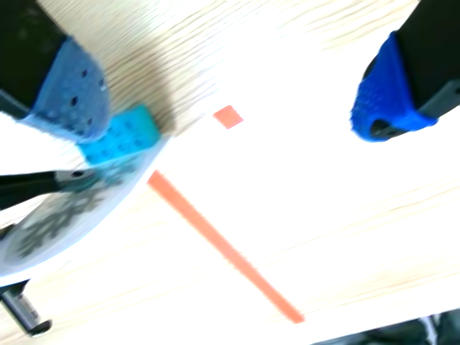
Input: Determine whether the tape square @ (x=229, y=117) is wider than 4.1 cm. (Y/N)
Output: N
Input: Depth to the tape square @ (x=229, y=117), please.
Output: It's 28.3 cm away.
